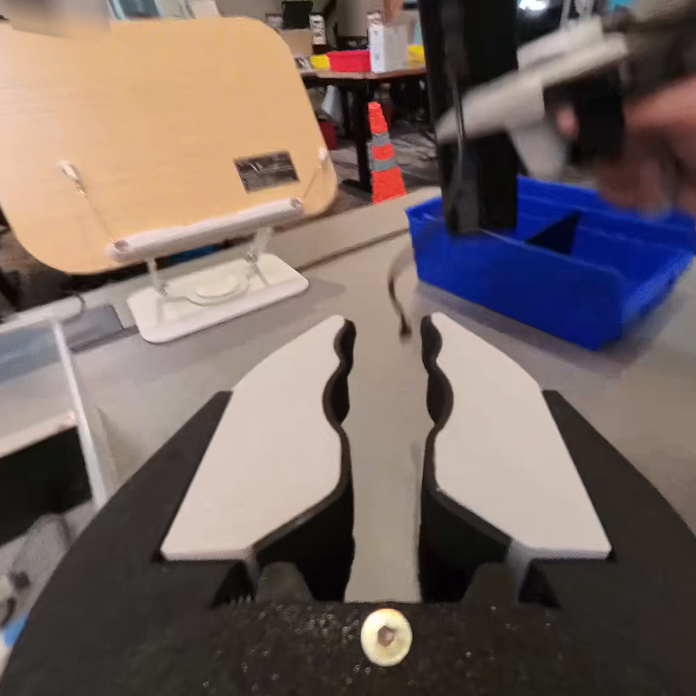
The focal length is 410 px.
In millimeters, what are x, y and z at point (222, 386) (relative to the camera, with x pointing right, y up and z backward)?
(-128, -41, -453)

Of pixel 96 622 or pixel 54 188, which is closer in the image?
pixel 96 622

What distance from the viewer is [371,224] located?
0.784 meters

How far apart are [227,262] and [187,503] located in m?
0.690

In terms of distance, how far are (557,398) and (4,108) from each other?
548 mm

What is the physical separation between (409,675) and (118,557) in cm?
4.6

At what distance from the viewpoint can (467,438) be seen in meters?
0.079

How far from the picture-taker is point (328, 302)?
22.38 inches

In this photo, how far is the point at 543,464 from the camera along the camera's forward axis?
0.072m

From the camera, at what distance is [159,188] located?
1.551 feet

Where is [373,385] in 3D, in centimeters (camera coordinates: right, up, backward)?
(2.9, -3.9, -42.1)

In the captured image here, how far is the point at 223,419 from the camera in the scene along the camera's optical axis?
3.50 inches

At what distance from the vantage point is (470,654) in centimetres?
4.6

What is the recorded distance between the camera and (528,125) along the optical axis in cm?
22.4

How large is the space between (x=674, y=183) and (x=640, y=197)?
2.1 centimetres

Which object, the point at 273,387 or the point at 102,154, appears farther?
the point at 102,154

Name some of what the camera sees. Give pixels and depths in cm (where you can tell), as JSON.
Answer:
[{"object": "orange cone", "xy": [383, 157], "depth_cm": 198.1}, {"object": "white stand", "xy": [131, 141], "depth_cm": 46.4}, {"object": "grey table", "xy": [380, 396], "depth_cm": 40.5}, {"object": "blue bin", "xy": [551, 269], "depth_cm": 39.9}, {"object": "cable", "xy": [393, 288]}]
